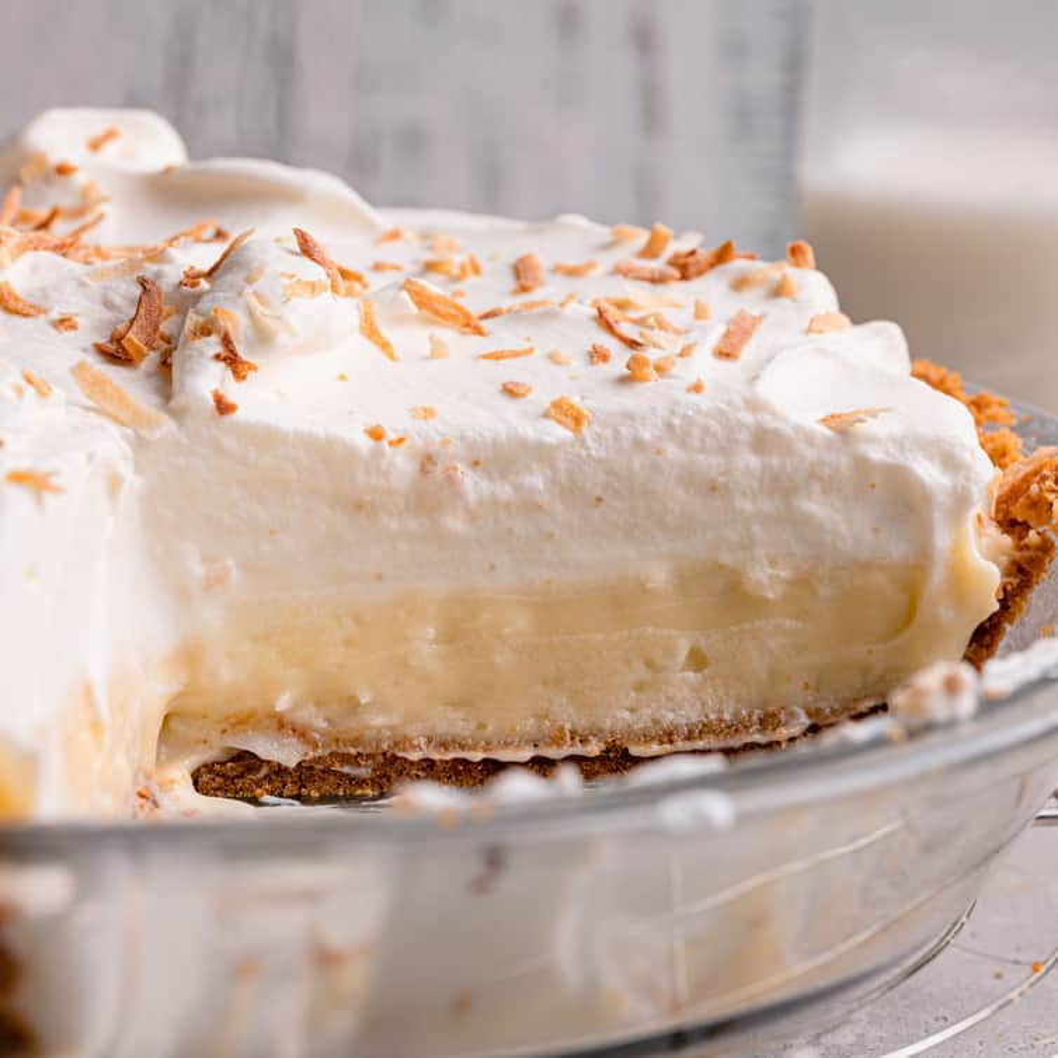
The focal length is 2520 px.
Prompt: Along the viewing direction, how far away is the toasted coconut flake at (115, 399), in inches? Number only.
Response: 12.0

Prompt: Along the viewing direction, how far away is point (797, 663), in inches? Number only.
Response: 12.8

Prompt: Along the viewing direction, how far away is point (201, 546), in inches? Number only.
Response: 12.2

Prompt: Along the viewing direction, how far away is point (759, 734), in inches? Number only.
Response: 12.9

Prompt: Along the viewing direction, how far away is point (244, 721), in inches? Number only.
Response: 12.6

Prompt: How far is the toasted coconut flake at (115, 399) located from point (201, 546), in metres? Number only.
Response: 0.021

